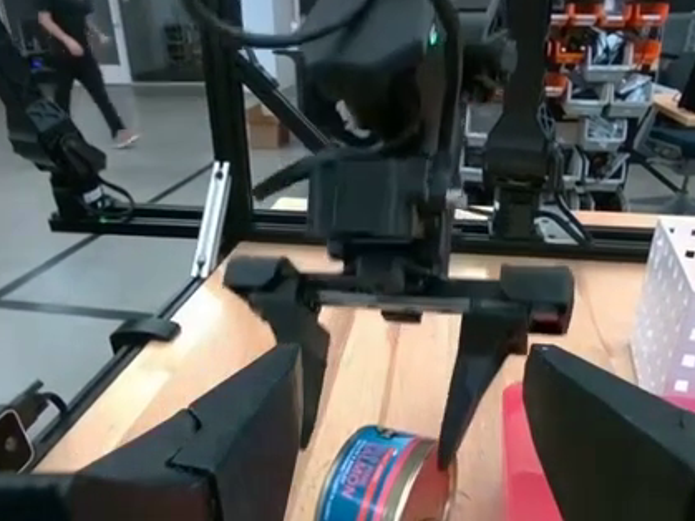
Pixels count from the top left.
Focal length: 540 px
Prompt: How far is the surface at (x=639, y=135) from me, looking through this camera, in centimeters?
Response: 231.4

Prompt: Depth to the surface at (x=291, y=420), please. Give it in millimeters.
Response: 91

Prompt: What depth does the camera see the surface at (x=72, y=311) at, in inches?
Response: 88.6

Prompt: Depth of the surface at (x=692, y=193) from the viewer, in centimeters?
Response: 303.8

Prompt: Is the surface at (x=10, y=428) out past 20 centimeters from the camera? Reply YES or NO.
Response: YES

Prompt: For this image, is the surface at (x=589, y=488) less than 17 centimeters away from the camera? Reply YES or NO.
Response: YES

